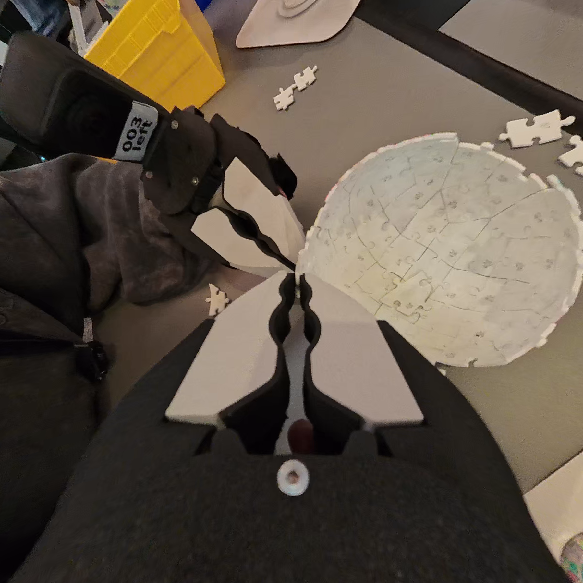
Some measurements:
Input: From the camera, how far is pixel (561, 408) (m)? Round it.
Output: 0.15m
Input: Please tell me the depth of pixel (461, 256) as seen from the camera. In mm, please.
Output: 171mm
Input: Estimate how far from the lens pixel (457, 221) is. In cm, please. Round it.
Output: 16cm
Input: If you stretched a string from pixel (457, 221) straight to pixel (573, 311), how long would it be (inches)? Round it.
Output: 4in
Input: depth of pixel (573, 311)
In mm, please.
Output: 162mm
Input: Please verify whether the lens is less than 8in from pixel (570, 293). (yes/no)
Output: Yes
